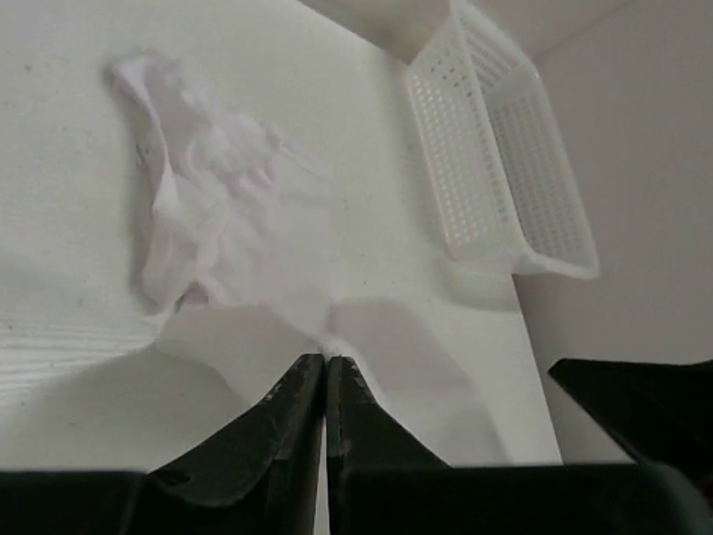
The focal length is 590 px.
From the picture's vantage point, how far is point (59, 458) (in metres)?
0.314

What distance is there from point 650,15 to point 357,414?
87.9 centimetres

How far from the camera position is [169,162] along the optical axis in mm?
445

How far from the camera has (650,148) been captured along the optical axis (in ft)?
2.589

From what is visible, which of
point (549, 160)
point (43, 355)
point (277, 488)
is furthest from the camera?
point (549, 160)

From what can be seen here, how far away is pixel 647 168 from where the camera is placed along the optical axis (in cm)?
78.9

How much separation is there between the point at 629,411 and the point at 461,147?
464 mm

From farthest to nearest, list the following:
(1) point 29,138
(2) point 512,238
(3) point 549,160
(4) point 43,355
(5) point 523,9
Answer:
1. (3) point 549,160
2. (5) point 523,9
3. (2) point 512,238
4. (1) point 29,138
5. (4) point 43,355

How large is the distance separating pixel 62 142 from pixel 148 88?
0.095m

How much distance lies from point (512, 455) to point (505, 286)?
9.26 inches

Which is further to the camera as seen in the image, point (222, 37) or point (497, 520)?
point (222, 37)

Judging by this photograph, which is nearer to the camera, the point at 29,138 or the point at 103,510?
the point at 103,510

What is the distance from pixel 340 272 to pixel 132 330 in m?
0.223

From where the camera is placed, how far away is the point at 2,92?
14.37 inches

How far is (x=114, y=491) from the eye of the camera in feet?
0.107

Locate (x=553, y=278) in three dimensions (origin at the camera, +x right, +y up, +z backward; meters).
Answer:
(0.284, -0.017, -0.857)

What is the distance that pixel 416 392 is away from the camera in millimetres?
575

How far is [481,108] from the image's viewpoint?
676 millimetres

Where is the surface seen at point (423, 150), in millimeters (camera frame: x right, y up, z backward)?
(85, 147, -758)

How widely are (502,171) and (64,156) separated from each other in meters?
0.442

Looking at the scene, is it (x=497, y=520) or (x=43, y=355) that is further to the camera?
(x=43, y=355)

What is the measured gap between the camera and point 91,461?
0.326 metres

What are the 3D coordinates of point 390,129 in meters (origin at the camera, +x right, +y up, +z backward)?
(0.040, 0.164, -0.716)
